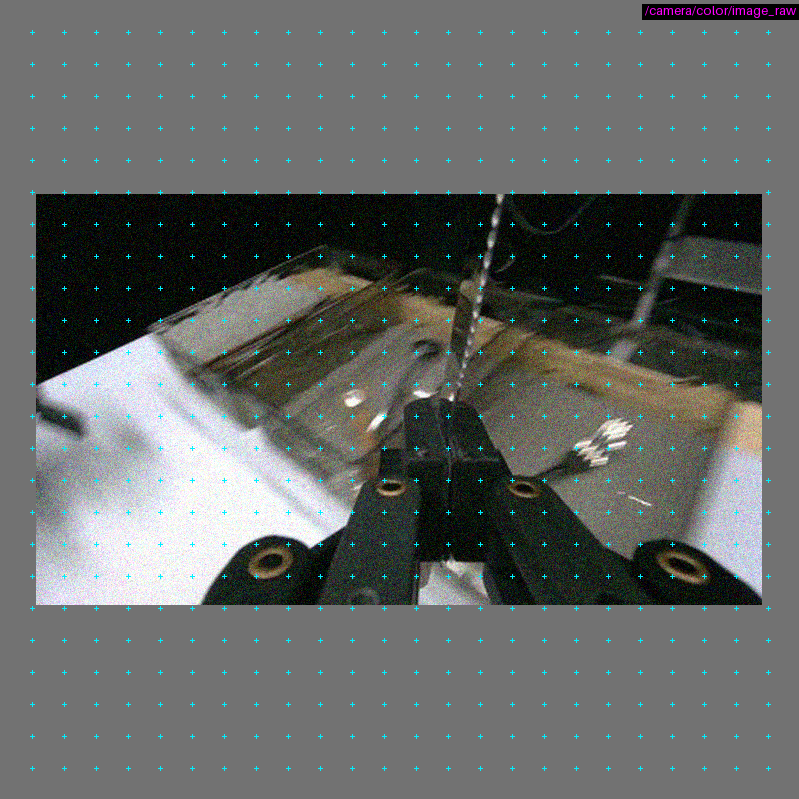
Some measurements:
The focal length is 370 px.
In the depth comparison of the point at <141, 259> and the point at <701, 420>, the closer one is the point at <701, 420>.
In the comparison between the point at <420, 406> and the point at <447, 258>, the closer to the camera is the point at <420, 406>.
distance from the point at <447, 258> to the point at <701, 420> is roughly 123 cm
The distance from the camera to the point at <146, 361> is 50 cm.
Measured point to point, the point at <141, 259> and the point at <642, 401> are 91 cm apart.
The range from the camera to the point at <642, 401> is 35 cm.
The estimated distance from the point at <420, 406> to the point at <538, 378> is 32 cm.
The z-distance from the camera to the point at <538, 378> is 40 cm.
